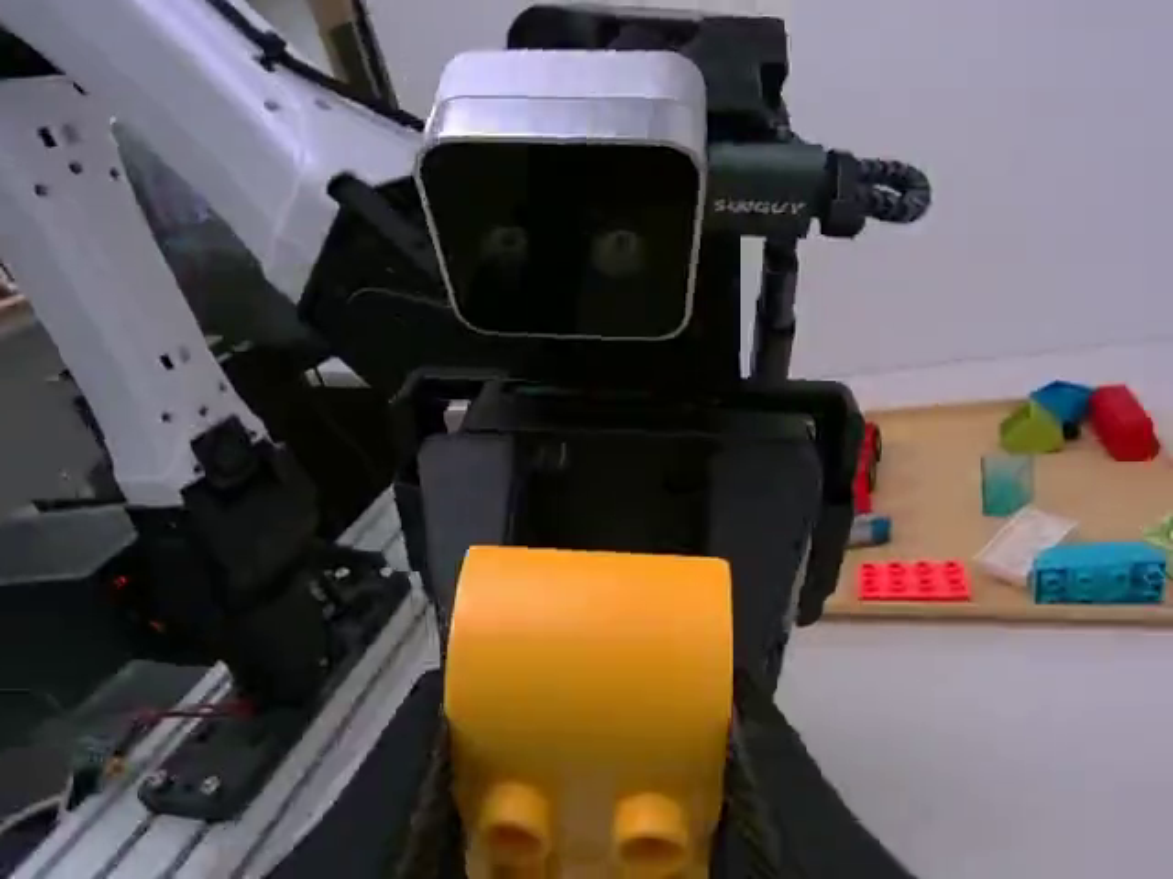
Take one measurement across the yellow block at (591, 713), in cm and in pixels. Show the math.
True span ≈ 3.1 cm
Opposite edges: (446, 713), (732, 713)
Span in pixels = 732 − 446 = 286 px
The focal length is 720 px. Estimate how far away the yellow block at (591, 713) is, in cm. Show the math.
Depth = focal length × true span ÷ span in pixels = 720 × 3.1 ÷ 286 = 7.8 cm
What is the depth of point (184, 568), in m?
0.374
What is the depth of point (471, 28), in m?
0.680
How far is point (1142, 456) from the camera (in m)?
0.507
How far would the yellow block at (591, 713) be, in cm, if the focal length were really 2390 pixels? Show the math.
Depth = focal length × true span ÷ span in pixels = 2390 × 3.1 ÷ 286 = 25.9 cm
